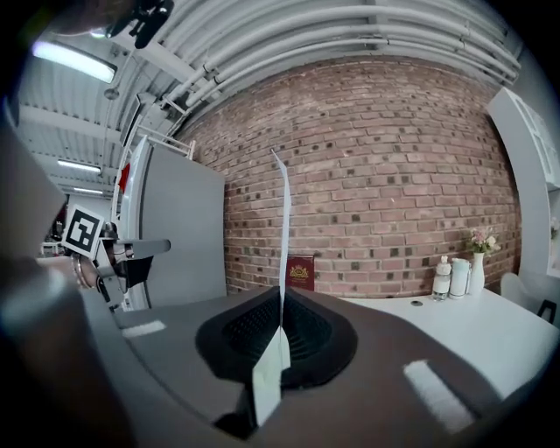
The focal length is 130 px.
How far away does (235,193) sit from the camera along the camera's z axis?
0.889 m

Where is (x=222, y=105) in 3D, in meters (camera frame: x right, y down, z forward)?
(-0.638, -1.262, 1.080)

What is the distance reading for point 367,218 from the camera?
1.831 ft

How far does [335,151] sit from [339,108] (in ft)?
1.055

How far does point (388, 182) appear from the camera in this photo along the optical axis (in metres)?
0.520

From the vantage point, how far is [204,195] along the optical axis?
695 millimetres

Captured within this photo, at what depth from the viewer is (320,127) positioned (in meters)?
0.660

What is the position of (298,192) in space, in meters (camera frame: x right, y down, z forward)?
(0.093, -0.163, 0.703)

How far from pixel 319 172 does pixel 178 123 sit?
6.457ft

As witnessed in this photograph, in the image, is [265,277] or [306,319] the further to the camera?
[265,277]

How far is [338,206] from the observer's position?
61.8 centimetres

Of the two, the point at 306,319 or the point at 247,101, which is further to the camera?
the point at 247,101

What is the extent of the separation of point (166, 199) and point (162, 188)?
5.6 cm

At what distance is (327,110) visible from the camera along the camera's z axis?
0.643 m

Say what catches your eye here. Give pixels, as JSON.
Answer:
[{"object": "sheet", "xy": [283, 219]}]

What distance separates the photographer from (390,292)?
486 millimetres

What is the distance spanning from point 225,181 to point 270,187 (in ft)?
1.363

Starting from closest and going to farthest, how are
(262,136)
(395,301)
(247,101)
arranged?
(395,301)
(262,136)
(247,101)
